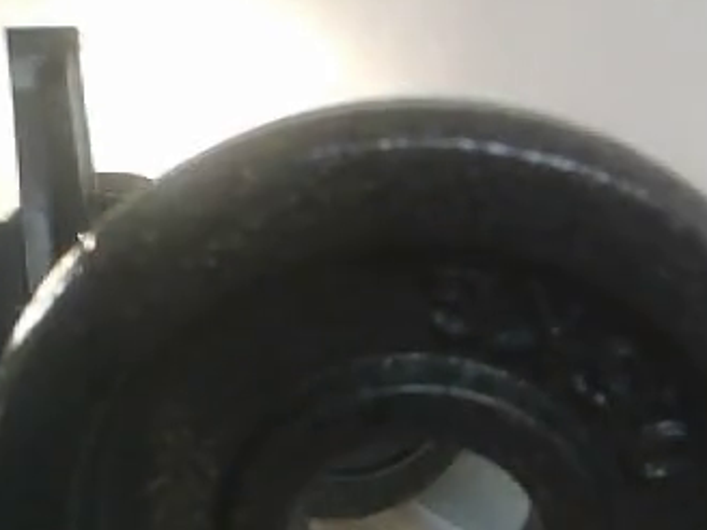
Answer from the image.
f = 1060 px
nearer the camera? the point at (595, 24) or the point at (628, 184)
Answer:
point at (628, 184)
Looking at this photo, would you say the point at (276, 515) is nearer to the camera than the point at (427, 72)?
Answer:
Yep
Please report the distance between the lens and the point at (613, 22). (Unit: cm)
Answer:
27.1
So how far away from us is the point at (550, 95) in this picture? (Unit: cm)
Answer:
28.2
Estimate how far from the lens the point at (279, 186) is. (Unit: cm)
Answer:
8.8
